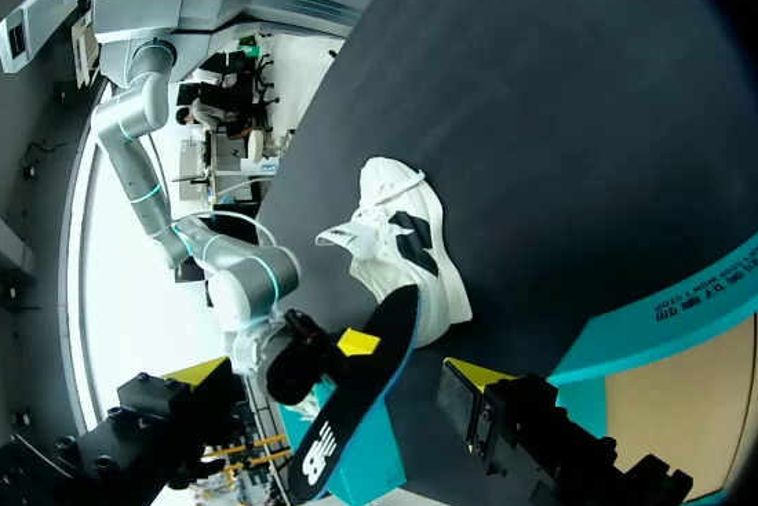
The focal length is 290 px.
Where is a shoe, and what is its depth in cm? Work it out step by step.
Location: (393, 240)
Edge pixels: (368, 289), (441, 218)
Size in the image = √((441 − 368)² + (289 − 218)²) = 102 px
Real size ≈ 13.9 cm
Depth = focal length × real size ÷ size in the image = 290 × 13.9 ÷ 102 = 39.5 cm
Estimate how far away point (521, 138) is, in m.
0.263
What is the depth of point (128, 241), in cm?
285.9
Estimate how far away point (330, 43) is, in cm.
206.3
